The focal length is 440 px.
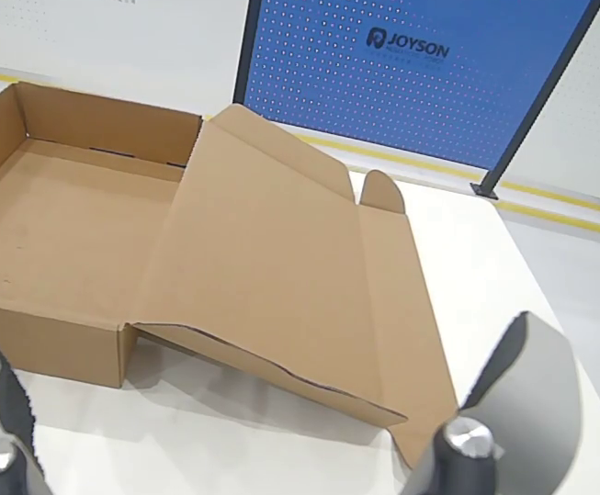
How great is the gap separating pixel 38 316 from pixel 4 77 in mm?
2766

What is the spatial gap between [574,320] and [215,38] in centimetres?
207.5

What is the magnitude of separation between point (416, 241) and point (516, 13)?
7.078 ft

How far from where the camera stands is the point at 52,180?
0.451 meters

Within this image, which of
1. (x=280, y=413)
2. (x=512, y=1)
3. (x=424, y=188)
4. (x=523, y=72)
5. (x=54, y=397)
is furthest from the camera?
(x=523, y=72)

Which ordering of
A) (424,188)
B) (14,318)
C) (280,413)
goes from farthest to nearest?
(424,188), (280,413), (14,318)

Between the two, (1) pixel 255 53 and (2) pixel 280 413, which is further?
(1) pixel 255 53

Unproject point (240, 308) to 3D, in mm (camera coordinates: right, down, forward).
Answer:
(-42, 44, 316)

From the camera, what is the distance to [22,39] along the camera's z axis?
7.374ft

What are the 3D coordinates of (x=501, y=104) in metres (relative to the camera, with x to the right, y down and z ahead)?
(1.006, -0.709, 2.488)

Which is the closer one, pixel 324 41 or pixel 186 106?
pixel 324 41

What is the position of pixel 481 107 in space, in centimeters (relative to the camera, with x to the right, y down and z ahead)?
(91.7, -69.6, 250.0)

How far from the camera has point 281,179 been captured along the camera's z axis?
0.494 m

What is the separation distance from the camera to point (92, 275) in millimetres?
362

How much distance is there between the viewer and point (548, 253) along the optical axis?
2.310 meters

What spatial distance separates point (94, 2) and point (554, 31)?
7.073 ft

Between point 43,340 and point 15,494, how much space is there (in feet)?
0.742

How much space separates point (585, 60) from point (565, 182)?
0.660 metres

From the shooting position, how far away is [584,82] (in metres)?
2.402

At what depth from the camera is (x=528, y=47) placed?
2324mm

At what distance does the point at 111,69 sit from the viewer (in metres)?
2.362

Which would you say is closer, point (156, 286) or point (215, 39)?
point (156, 286)

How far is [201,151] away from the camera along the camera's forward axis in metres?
0.443
